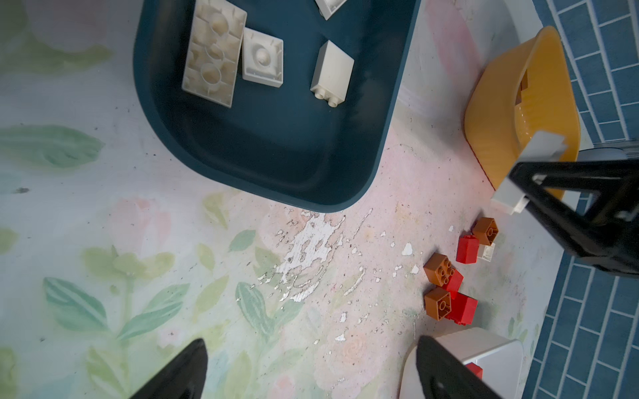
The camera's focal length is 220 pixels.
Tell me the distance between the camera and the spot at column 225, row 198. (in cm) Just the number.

19.2

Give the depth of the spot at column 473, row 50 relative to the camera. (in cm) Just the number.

32.7

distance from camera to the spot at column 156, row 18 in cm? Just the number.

10.9

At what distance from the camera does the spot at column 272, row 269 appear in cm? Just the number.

22.0

